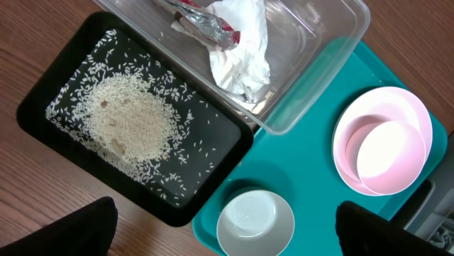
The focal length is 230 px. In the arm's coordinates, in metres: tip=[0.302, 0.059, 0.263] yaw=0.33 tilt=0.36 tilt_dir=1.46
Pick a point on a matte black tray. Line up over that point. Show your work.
Matte black tray: at (213, 131)
Where the gripper would land: (199, 128)
Error right in the image: about 0.022 m
Error up in the image: about -0.007 m
Image right, in the arm's axes = (cos(yaw), sin(yaw)) = (cos(0.33), sin(0.33)) = (0.946, 0.324)
Image up, in the arm's axes = (-sin(yaw), cos(yaw)) = (-0.324, 0.946)
Move = error right * image right + error up * image up = 0.022 * (0.946, 0.324) + (-0.007) * (-0.324, 0.946) = (0.023, 0.001) m
New position = tip + move = (0.302, 0.059) + (0.023, 0.001) = (0.325, 0.060) m
Distance to move = sqrt(0.023^2 + 0.001^2) = 0.023 m
Lined up before the move (within 0.02 m)? 0.023 >= 0.02, so no
